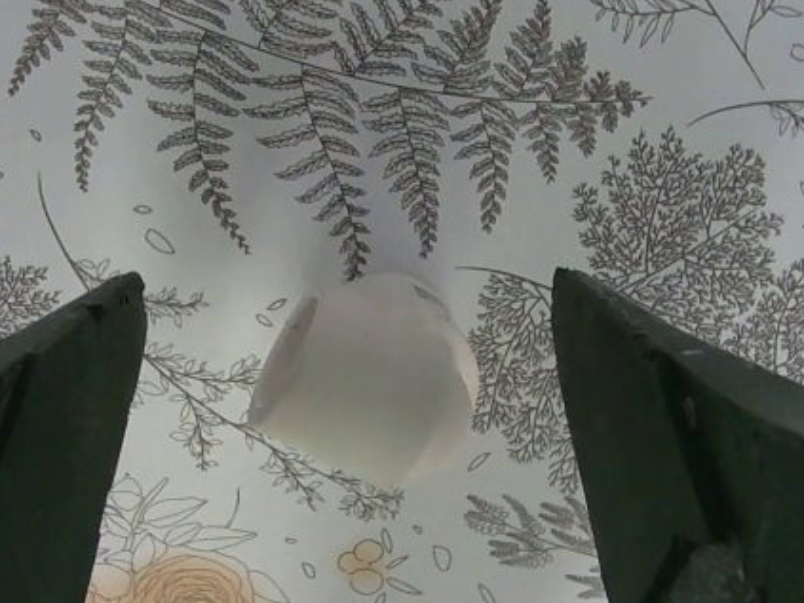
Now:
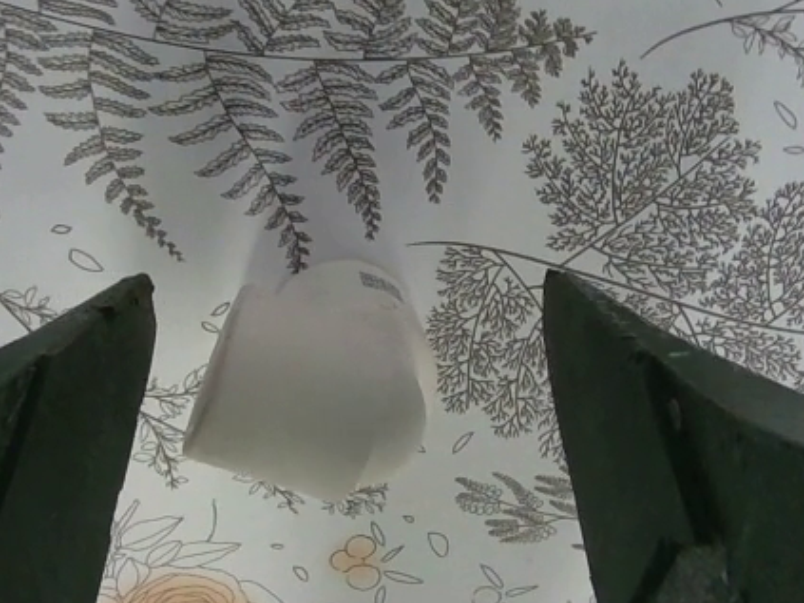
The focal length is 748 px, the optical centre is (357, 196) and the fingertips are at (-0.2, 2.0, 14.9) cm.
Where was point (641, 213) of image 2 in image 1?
[670, 267]
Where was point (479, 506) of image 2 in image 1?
[485, 526]
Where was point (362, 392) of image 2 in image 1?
[416, 386]
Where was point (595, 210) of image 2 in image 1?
[629, 258]
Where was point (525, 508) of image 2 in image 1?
[527, 533]
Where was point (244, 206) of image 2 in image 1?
[314, 211]
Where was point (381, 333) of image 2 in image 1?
[436, 337]
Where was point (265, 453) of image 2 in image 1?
[326, 438]
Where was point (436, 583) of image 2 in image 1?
[433, 596]
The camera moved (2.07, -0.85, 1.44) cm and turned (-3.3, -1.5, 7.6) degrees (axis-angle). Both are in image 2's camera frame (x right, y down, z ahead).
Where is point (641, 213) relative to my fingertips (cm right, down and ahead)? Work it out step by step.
In image 1: (670, 267)
Lens distortion: small
Corrected for the turn = (670, 267) rotated by (3.3, 1.5, -7.6) degrees = (696, 181)
Disparity in x = 696 - 641 = 55 px
Pixels from centre = 696 - 357 = 339 px
Depth = (focal length * move right - pixels from centre * move ahead) / disparity = (748 * 2.07 - 339 * 1.44) / 55 = (1548.36 - 488.16) / 55 = 1060.2 / 55 = 19.3 cm
Right of the camera = (x - centre x) * depth / focal length = (641 - 357) * 19.3 / 748 = 7.3 cm
Down from the camera = (y - centre y) * depth / focal length = (213 - 196) * 19.3 / 748 = 0.4 cm
Offset = (right, down, depth) - fingertips = (7.3, 0.4, 19.3) - (-0.2, 2.0, 14.9) = (7.5, -1.6, 4.4) cm
Would the fingertips close on that exact spot? no
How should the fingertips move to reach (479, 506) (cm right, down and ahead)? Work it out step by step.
In image 1: (485, 526)
Lens distortion: small
Corrected for the turn = (485, 526) rotated by (3.3, 1.5, -7.6) degrees = (541, 457)
Disparity in x = 541 - 479 = 62 px
Pixels from centre = 541 - 357 = 184 px
Depth = (focal length * move right - pixels from centre * move ahead) / disparity = (748 * 2.07 - 184 * 1.44) / 62 = (1548.36 - 264.96) / 62 = 1283.4 / 62 = 20.7 cm
Right of the camera = (x - centre x) * depth / focal length = (479 - 357) * 20.7 / 748 = 3.4 cm
Down from the camera = (y - centre y) * depth / focal length = (506 - 196) * 20.7 / 748 = 8.6 cm
Offset = (right, down, depth) - fingertips = (3.4, 8.6, 20.7) - (-0.2, 2.0, 14.9) = (3.6, 6.6, 5.8) cm
Would the fingertips close on that exact spot? no
